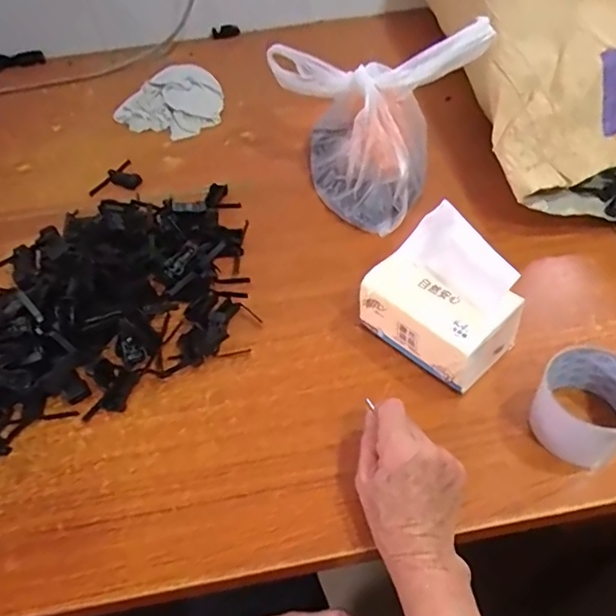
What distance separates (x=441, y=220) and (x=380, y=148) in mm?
170

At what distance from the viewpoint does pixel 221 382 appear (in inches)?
20.75

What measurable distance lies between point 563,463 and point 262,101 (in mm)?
633

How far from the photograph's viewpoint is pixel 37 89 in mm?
998

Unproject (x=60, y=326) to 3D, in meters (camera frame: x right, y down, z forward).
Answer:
(-0.245, 0.019, 0.535)

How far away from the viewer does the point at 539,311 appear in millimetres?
542

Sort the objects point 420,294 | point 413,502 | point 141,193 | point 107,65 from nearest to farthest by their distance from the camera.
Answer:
1. point 413,502
2. point 420,294
3. point 141,193
4. point 107,65

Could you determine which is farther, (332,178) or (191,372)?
(332,178)

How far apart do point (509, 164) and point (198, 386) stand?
423 millimetres

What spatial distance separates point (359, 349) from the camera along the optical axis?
1.776 feet

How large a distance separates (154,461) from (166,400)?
0.212ft

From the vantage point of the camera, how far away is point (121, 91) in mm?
981

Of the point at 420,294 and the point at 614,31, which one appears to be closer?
the point at 420,294

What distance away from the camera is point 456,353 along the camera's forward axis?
0.454m

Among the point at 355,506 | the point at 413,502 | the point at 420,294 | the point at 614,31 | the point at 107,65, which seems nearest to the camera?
the point at 413,502

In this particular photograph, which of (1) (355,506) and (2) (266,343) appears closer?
(1) (355,506)

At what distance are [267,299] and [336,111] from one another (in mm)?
290

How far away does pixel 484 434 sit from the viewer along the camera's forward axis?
460 millimetres

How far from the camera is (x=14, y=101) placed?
1004 millimetres

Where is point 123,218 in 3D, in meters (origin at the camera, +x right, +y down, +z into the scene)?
(-0.212, -0.102, 0.624)

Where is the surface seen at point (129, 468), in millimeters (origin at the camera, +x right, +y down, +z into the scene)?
(-158, 143, 471)

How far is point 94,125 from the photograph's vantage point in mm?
849

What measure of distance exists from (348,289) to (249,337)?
127 mm
